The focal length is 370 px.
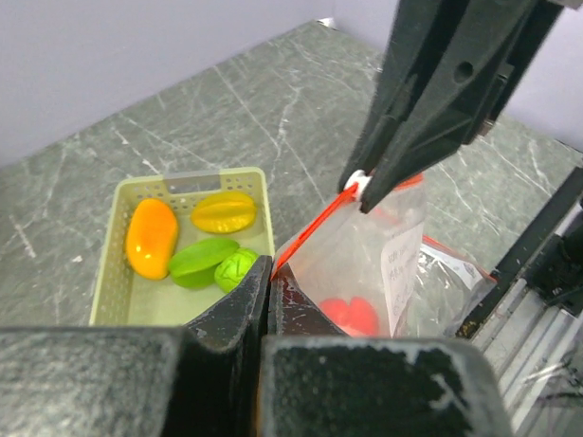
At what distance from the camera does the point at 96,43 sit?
0.63 meters

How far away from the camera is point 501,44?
157 mm

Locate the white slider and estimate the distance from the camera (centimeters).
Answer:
(355, 184), 19.4 centimeters

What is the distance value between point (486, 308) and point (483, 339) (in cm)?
5.1

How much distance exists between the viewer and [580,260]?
514mm

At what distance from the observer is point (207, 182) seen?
0.54 m

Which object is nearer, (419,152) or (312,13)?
(419,152)

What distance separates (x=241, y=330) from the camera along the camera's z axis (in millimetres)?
76

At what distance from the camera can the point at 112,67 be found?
0.68 m

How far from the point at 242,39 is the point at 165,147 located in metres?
0.35

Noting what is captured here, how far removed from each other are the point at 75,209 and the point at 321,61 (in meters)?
0.61

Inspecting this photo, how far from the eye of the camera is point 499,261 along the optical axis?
0.55 metres

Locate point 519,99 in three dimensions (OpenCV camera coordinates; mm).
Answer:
(469, -246, 761)

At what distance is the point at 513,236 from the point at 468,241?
74mm

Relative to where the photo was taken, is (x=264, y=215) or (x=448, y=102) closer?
(x=448, y=102)

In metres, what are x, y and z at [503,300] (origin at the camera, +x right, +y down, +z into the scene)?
(0.293, 0.114, 0.510)

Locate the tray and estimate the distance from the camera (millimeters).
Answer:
[191, 184], 539 millimeters

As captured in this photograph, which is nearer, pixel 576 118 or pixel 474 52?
pixel 474 52

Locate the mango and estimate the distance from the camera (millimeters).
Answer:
[151,239], 499 millimeters

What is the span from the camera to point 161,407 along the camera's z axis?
3.4cm
